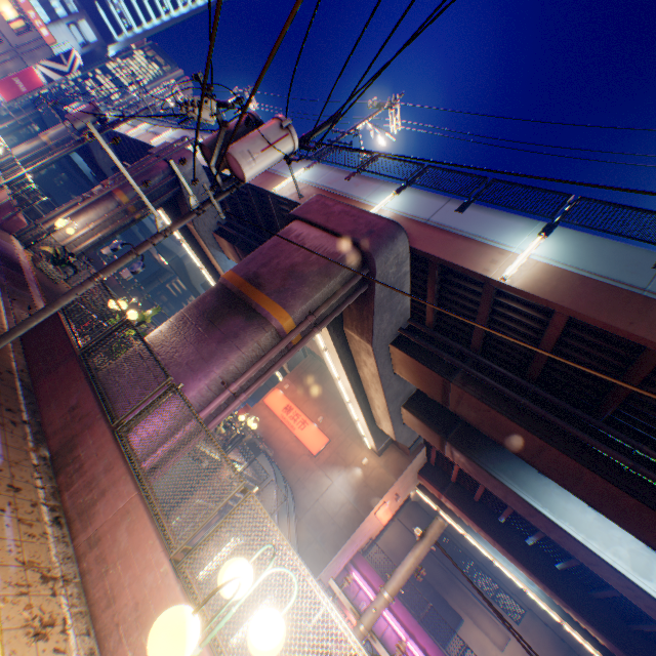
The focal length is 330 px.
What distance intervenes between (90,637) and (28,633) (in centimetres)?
71

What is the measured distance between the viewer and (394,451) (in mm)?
22391

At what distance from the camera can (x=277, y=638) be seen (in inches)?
92.4

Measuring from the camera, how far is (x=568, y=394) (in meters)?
9.45

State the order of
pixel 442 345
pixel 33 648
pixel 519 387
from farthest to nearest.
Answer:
pixel 442 345
pixel 519 387
pixel 33 648

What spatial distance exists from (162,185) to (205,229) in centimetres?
321

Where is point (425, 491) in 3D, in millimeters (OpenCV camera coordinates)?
(8468, 14143, 28375)

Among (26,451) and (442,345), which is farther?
(442,345)

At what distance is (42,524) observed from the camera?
14.3 feet

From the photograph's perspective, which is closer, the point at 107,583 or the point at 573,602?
the point at 107,583

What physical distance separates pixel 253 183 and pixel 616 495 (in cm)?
1674

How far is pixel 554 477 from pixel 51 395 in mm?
13081

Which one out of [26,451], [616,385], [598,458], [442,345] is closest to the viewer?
[26,451]

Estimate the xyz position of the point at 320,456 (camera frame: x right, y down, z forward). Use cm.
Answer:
(-55, 919, 2344)

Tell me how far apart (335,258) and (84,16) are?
7718cm

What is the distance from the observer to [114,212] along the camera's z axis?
16.6 meters

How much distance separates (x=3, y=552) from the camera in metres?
3.64

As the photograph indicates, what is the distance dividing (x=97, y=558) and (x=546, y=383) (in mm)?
11115

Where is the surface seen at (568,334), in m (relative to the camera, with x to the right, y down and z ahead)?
(6.06, 0.17, 8.27)

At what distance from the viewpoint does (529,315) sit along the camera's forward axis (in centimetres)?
862

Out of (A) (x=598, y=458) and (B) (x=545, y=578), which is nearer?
(A) (x=598, y=458)

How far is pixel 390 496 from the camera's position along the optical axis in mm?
22250

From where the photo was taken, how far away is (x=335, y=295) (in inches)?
358
